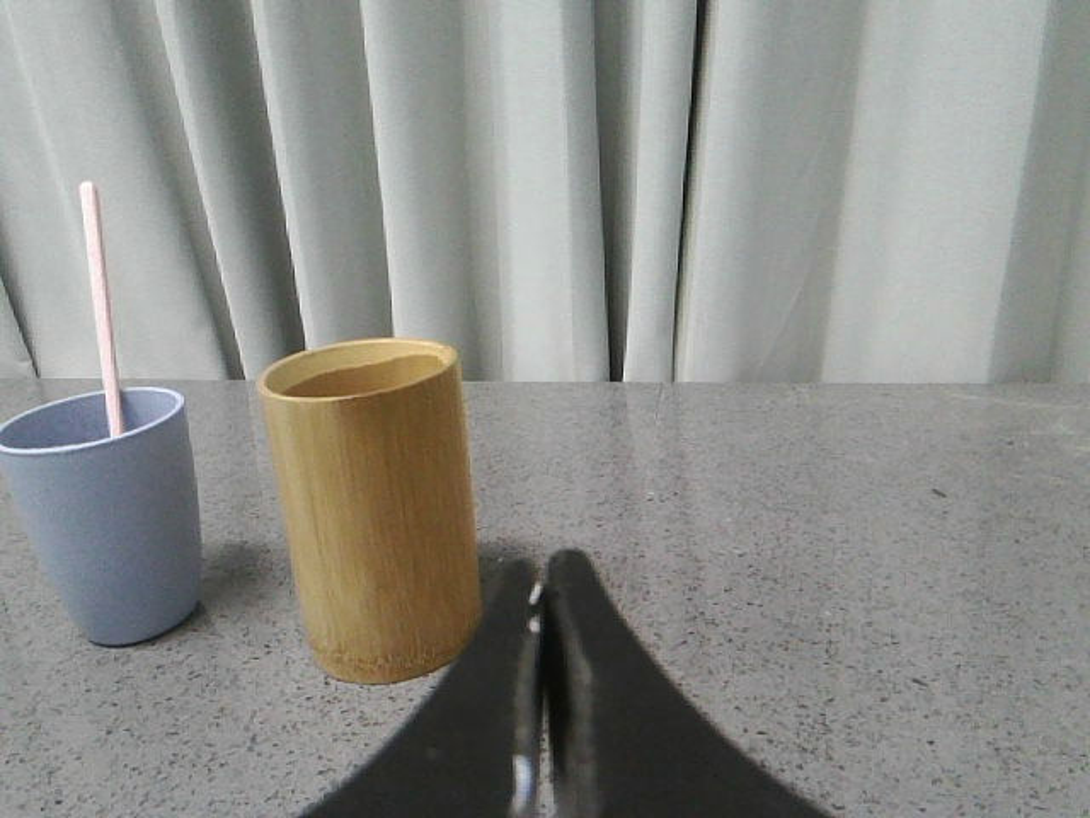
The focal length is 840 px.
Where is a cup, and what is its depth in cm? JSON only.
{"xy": [365, 416], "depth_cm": 31.1}
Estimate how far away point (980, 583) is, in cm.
39.5
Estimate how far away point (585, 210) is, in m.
0.66
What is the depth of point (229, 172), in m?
0.71
